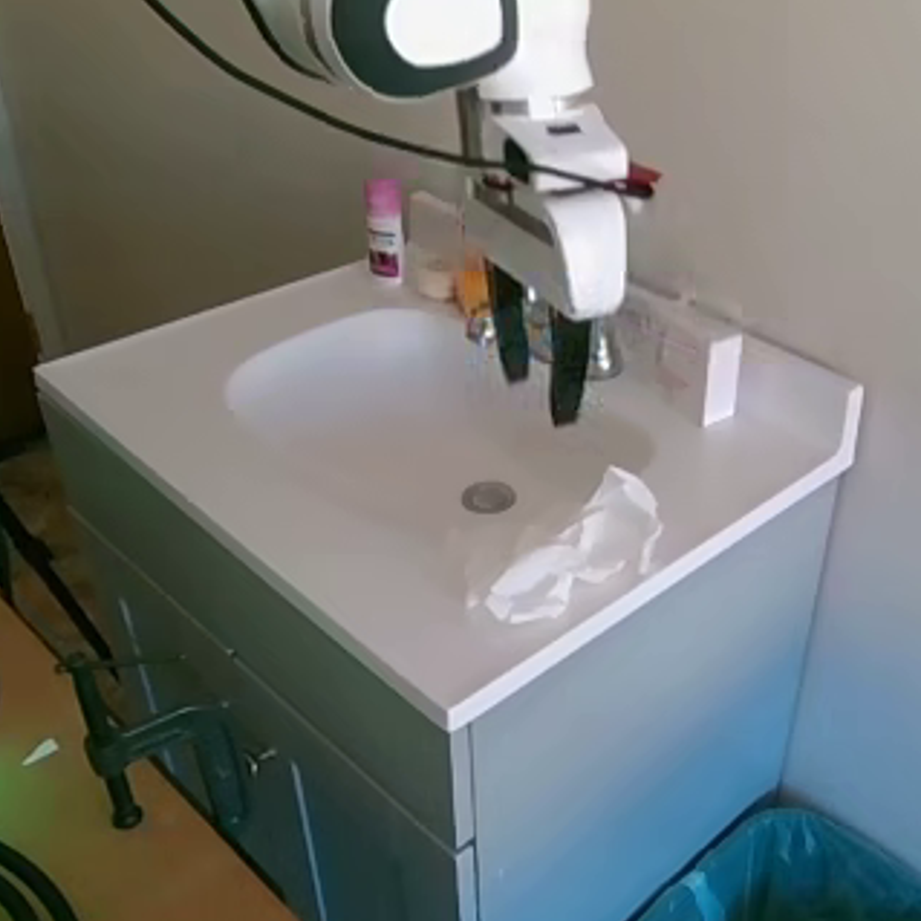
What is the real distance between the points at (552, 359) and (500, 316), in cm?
9.2
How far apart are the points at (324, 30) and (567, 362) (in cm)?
25.5
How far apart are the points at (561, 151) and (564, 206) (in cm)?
3.2
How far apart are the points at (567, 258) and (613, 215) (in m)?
0.04
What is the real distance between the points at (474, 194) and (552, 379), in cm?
15.1
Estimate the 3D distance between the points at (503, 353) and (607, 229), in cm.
18.8
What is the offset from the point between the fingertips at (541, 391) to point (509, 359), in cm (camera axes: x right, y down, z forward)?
-2.5, -2.6, 2.3
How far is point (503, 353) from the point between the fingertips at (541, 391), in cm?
4.6
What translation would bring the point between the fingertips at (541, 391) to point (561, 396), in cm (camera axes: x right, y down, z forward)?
1.7, 0.9, -4.9
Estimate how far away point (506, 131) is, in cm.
69.4
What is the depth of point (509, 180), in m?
0.73
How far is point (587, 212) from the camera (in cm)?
68.9
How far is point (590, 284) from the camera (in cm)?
70.4
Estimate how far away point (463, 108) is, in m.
0.72
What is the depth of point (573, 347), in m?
0.77
